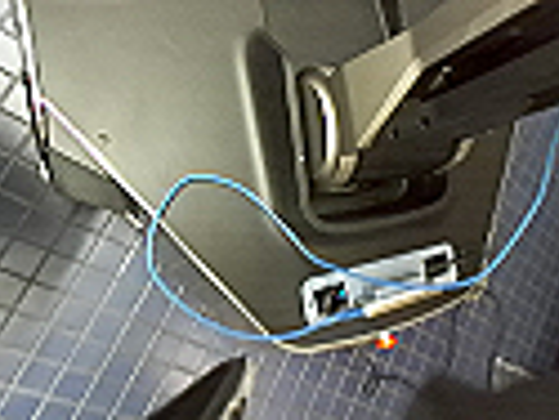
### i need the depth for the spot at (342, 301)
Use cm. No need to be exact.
It's 44 centimeters away.

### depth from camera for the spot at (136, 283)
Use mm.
I'd estimate 689 millimeters.

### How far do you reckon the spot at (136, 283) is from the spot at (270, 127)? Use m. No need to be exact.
Somewhere around 0.41 meters.

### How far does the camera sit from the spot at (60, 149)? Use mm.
Roughly 382 millimeters.

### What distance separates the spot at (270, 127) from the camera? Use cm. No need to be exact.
Looks like 42 centimeters.

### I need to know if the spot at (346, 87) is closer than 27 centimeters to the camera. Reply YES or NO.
NO

